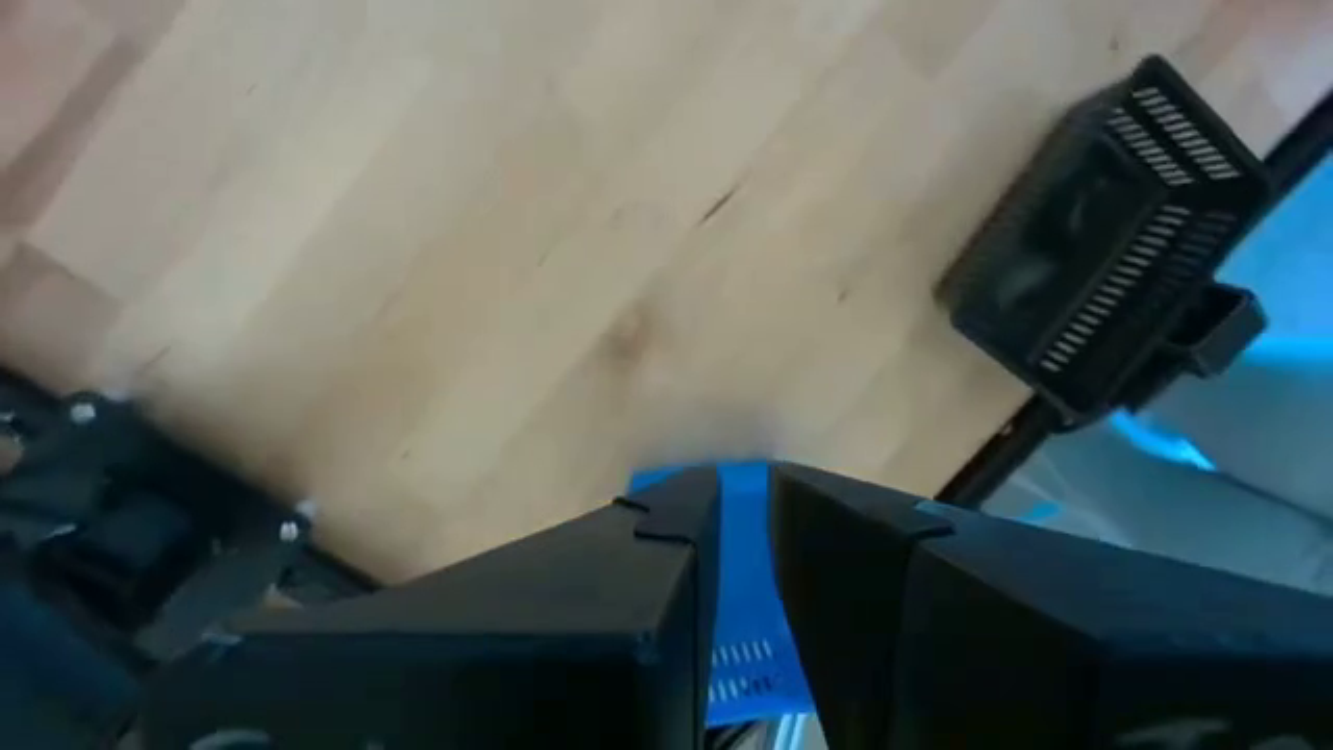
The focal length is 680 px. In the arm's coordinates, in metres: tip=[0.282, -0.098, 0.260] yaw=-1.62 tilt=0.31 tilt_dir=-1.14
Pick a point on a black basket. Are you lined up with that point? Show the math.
Black basket: pixel (1079, 273)
Spot straight below the gripper: (553, 317)
Error right in the image ≈ 0.305 m
Error up in the image ≈ 0.022 m
Image right, in the arm's axes = (cos(yaw), sin(yaw)) = (cos(-1.62), sin(-1.62)) = (-0.049, -0.999)
Image up, in the arm's axes = (-sin(yaw), cos(yaw)) = (0.999, -0.049)
Move = error right × image right + error up × image up = 0.305 × (-0.049, -0.999) + 0.022 × (0.999, -0.049) = (0.007, -0.306) m
New position = tip + move = (0.282, -0.098) + (0.007, -0.306) = (0.289, -0.404) m
Length of the move = √(0.007² + (-0.306)²) = 0.306 m
Lined up (within 0.02 m)? 0.306 ≥ 0.02, so no
